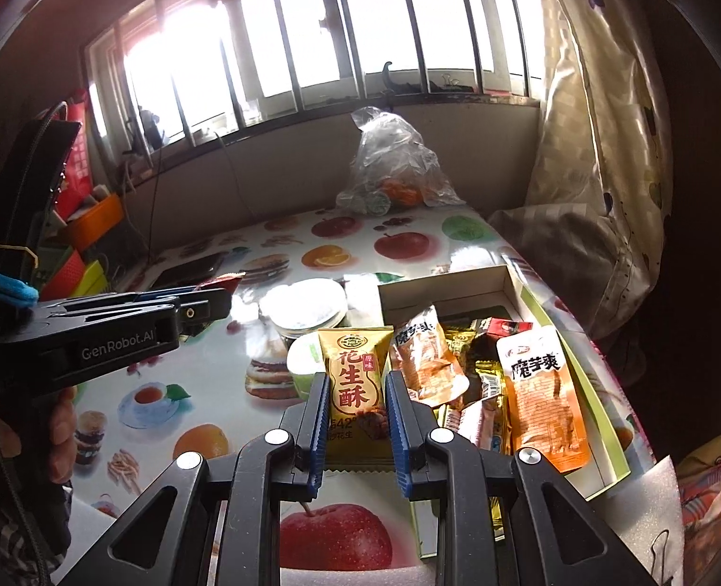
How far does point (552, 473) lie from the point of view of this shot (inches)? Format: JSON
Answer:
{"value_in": 2}
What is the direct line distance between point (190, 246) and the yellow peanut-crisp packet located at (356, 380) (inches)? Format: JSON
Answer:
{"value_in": 26}
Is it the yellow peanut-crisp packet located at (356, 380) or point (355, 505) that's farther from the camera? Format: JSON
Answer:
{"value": "point (355, 505)"}
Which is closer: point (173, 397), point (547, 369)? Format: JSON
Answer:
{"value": "point (547, 369)"}
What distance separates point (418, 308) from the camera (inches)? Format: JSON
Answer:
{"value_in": 12}
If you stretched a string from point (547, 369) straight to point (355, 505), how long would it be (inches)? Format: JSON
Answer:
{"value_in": 7}
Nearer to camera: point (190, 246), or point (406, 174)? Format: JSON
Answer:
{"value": "point (406, 174)"}
